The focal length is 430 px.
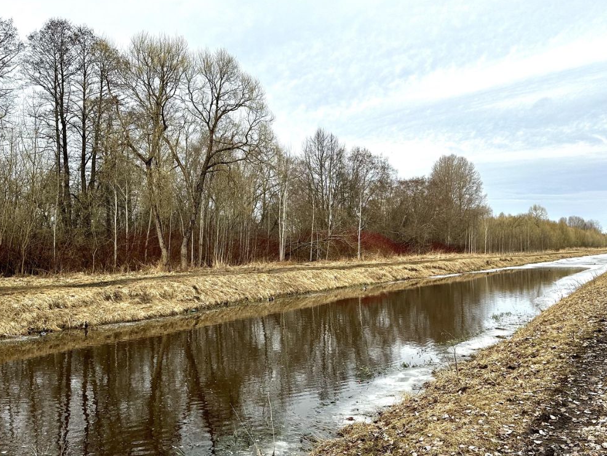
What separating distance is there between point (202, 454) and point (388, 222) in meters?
54.4

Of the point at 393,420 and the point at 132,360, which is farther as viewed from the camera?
the point at 132,360

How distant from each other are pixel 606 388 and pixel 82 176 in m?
33.5

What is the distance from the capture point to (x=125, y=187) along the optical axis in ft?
102

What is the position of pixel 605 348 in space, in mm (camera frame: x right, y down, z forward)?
(6531, 2608, 8948)

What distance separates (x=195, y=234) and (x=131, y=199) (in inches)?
223

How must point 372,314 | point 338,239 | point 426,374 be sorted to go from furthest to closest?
point 338,239 → point 372,314 → point 426,374

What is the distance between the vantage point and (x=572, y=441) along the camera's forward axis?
498 centimetres

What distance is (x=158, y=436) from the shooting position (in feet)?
23.2

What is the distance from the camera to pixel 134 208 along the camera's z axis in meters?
36.1

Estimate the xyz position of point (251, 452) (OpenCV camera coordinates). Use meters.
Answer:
(-0.80, 3.43, 6.46)

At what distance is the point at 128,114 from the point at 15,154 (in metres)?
6.42

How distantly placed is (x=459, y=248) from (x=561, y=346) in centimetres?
6069

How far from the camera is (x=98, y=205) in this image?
30.7m

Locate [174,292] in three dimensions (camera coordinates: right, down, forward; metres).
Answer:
(-6.04, 3.01, 20.11)

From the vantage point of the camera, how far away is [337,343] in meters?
13.5

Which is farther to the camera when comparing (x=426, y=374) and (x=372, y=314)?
(x=372, y=314)

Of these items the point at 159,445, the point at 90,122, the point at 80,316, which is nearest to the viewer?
the point at 159,445

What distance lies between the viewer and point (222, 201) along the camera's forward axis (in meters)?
34.7

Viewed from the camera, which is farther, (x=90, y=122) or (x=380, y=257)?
(x=380, y=257)

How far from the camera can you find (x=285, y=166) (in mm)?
37227

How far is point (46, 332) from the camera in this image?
14922 mm

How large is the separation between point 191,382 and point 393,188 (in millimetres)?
54557
